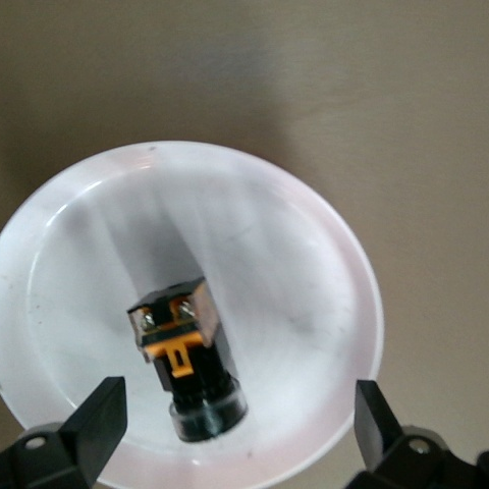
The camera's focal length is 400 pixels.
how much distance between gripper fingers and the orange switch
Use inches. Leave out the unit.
1.1
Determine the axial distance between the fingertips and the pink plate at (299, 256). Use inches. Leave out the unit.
1.5
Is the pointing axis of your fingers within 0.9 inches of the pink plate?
no
